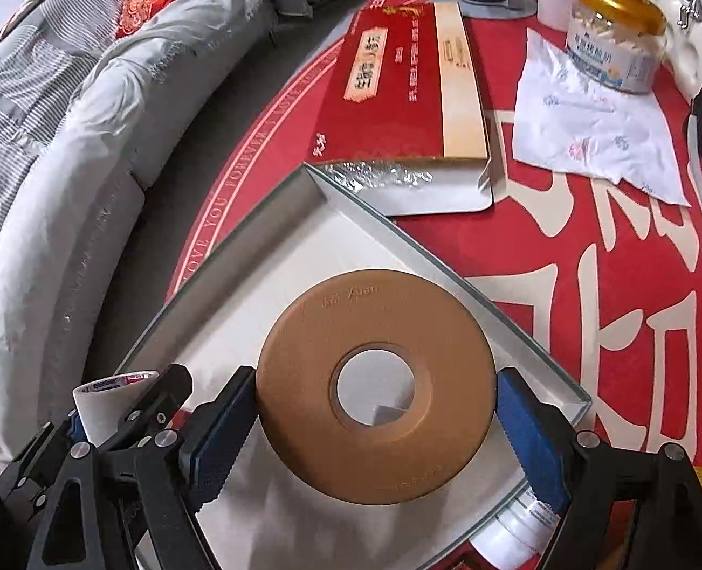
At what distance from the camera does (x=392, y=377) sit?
0.561 ft

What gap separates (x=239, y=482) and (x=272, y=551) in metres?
0.05

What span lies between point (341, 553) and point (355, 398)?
0.312 feet

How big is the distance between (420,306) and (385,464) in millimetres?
54

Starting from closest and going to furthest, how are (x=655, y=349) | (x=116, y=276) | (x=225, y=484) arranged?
(x=655, y=349) → (x=225, y=484) → (x=116, y=276)

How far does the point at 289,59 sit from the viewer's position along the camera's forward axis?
3.589 feet

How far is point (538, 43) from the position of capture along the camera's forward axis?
8.52 inches

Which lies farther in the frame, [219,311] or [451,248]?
[219,311]

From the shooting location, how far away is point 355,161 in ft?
0.68

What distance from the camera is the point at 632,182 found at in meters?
0.17

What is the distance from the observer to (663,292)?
14.0 centimetres

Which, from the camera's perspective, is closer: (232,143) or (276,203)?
(276,203)

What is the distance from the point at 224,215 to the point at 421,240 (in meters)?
0.16

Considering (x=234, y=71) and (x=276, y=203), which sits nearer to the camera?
(x=276, y=203)

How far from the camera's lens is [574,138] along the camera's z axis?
188 millimetres

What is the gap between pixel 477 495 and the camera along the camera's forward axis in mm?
136

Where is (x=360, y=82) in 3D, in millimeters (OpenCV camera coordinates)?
(5, -167, 238)

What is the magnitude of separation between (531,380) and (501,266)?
0.07 meters

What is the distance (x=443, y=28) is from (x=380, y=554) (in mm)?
422

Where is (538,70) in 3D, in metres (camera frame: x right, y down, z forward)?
(0.166, -0.196, 0.219)

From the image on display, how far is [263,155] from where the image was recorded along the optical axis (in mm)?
269

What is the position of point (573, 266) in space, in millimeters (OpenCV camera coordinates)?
(132, -11, 166)

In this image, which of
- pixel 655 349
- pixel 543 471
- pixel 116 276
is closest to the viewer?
pixel 543 471
